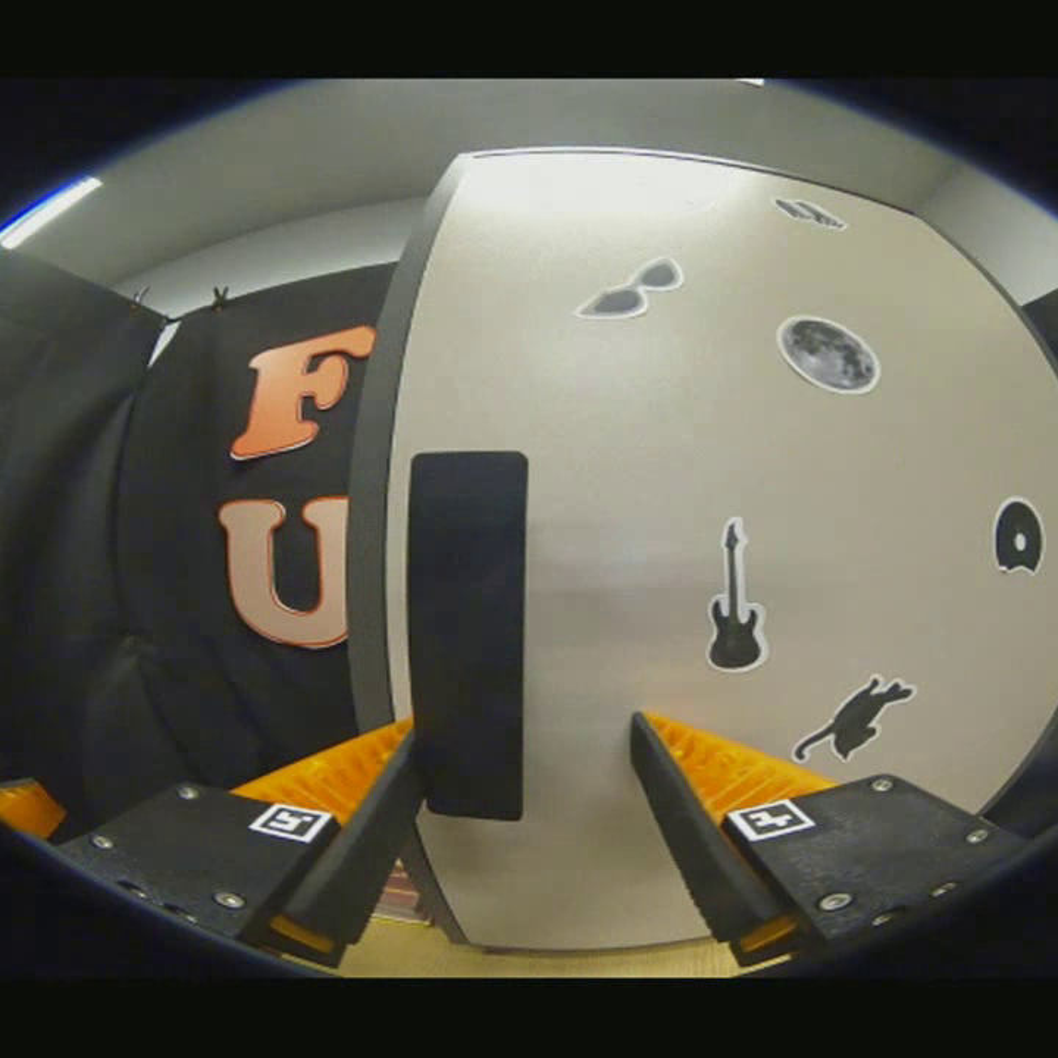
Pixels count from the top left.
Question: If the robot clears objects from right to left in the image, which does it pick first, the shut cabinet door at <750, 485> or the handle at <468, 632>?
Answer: the shut cabinet door

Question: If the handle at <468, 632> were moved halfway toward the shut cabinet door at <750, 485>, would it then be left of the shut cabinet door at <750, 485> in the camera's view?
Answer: yes

